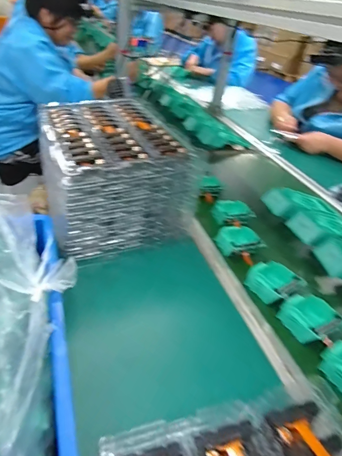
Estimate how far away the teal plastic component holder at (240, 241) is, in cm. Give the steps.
Opposite edges: (215, 243), (258, 236)
Physical size ≈ 9.6 cm
Size in the image = sqrt((258 - 215)^2 + (243 - 236)^2) = 44 px
Focal length ≈ 330 px
Distance from the camera = focal length * physical size / size in the image = 330 * 9.6 / 44 = 72.0 cm
